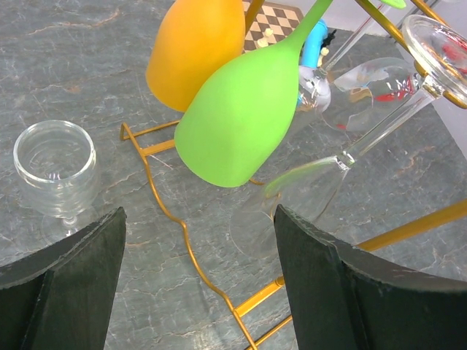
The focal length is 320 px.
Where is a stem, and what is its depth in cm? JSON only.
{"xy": [430, 91], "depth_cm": 15.7}
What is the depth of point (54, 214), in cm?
28.2
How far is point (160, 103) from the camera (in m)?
0.532
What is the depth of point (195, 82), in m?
0.272
